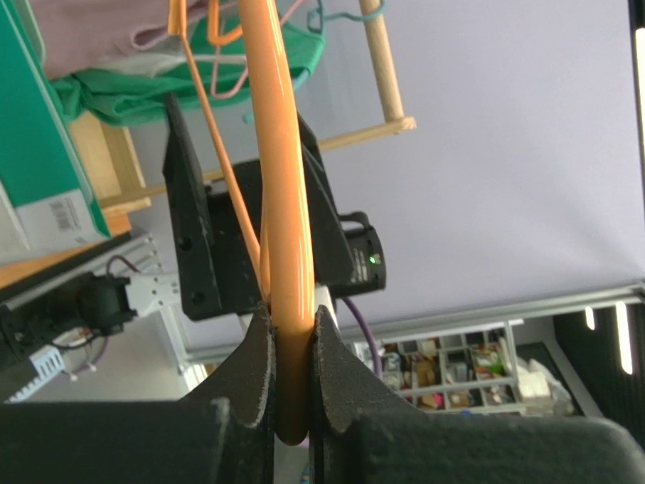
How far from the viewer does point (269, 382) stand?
0.083m

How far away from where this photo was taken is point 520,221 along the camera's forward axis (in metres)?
0.850

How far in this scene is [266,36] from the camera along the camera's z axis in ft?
0.364

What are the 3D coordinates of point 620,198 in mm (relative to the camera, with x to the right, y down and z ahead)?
(510, -73, 815)

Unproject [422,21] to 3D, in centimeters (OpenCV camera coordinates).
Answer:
(16.5, -36.5, 77.9)

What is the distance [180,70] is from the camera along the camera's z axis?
0.627m

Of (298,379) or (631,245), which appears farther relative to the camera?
(631,245)

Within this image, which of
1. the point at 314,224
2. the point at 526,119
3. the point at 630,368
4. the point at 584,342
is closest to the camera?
the point at 314,224

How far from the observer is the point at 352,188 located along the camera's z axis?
0.880 metres

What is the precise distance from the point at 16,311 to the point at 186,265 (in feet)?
1.685

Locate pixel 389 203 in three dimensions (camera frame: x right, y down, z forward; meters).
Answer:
(0.124, -0.071, 0.878)

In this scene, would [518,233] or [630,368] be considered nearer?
[518,233]

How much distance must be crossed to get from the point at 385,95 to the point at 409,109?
0.584 feet

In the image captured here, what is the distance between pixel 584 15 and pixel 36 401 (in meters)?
1.010

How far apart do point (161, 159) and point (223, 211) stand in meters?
0.709

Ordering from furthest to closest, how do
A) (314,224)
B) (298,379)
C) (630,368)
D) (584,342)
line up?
(584,342) > (630,368) > (314,224) > (298,379)

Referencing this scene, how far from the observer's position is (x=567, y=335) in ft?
15.121

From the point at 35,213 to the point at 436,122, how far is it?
65.6cm

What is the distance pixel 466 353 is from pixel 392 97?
4.452 m

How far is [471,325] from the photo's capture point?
2.973ft

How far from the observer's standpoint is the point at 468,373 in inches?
176.93

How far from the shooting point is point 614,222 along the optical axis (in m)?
0.827

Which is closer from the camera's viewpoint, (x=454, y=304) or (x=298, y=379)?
(x=298, y=379)
